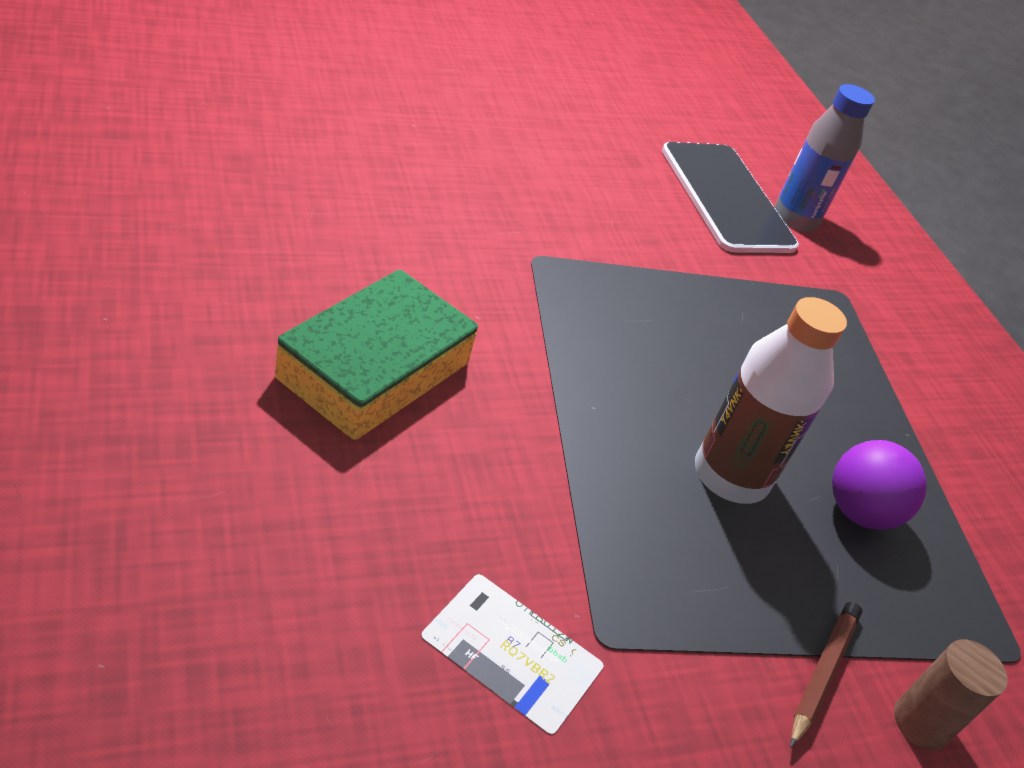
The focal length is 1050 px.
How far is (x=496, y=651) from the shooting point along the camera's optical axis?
0.554m

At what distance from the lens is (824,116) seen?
0.869m

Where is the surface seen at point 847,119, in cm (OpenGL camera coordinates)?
(27.4, 21.6, -85.5)

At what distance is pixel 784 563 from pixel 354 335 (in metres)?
0.299

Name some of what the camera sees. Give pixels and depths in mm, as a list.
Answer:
- sponge (374, 352): 644 mm
- pencil (825, 670): 579 mm

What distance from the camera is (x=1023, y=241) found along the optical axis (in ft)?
8.091

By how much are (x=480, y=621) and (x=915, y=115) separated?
2662mm

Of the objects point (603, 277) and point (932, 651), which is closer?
point (932, 651)

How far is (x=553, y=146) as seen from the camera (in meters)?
0.932

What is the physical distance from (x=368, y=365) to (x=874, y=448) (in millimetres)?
318

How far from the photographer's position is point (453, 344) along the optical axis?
66.8cm

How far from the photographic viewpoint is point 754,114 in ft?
3.486

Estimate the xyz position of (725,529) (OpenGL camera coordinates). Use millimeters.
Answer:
(132, -90, -650)

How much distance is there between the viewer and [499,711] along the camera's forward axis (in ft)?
1.742

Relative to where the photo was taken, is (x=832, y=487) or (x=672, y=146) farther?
(x=672, y=146)

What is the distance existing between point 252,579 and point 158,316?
0.693 ft

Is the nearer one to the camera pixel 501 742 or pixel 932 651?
pixel 501 742

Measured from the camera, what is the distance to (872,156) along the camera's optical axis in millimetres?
2605
